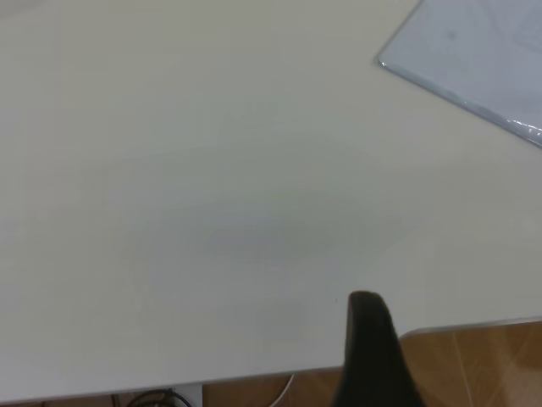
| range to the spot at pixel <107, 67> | 56.9 centimetres |
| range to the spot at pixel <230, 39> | 58.7 centimetres |
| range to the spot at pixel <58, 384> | 42.6 centimetres |
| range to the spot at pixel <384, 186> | 50.7 centimetres |
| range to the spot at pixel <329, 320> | 10.9 centimetres |
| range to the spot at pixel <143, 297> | 45.8 centimetres |
